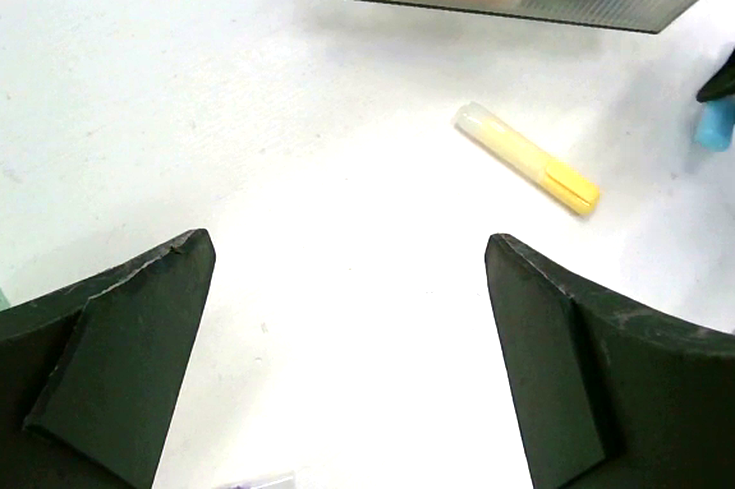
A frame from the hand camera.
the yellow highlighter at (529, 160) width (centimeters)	2.3
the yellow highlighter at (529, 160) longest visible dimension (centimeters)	12.0
